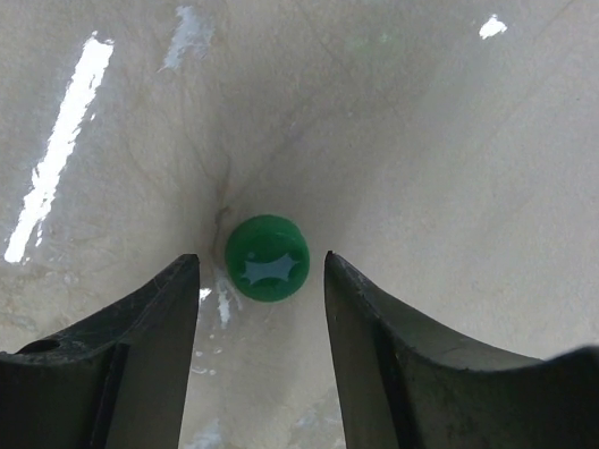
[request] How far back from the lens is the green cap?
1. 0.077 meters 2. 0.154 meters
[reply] 2
